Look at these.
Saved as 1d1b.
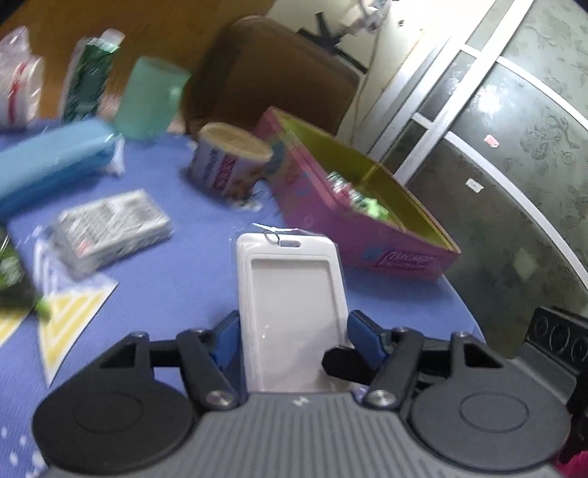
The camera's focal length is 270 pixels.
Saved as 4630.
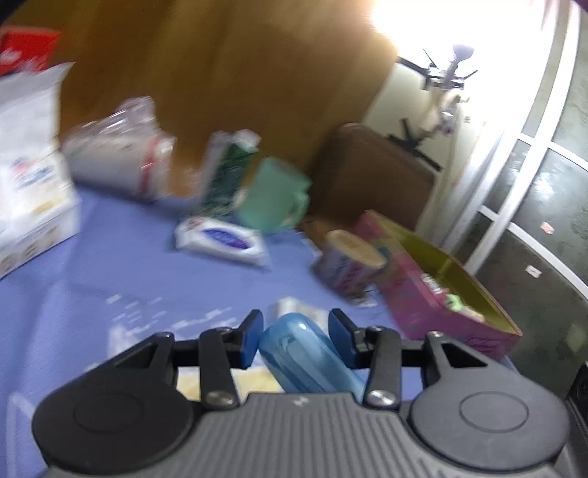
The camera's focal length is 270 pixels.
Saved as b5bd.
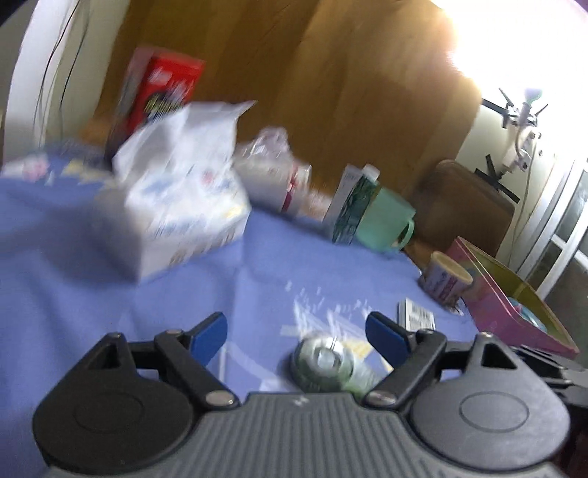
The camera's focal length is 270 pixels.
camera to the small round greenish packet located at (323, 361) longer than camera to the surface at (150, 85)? no
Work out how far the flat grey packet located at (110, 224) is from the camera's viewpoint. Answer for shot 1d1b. Estimated at 154 mm.
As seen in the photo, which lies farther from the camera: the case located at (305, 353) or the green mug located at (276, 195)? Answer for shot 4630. The green mug is further away.
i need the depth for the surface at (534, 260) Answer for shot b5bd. It's roughly 646 mm from the lens.
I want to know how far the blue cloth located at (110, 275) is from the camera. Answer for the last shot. Looks like 183 mm.
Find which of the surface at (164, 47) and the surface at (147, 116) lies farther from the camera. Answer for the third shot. That's the surface at (164, 47).
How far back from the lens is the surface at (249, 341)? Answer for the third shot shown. Roughly 196 mm.
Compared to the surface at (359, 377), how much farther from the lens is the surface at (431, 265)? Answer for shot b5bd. That's about 220 mm.
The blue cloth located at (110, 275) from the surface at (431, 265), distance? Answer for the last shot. The distance is about 434 mm.
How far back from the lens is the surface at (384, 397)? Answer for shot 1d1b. Close to 60 mm.
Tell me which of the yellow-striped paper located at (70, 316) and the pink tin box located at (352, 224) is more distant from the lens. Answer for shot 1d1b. My answer is the pink tin box.
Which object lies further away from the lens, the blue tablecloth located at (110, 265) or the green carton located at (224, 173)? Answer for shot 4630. The green carton, it's more distant.
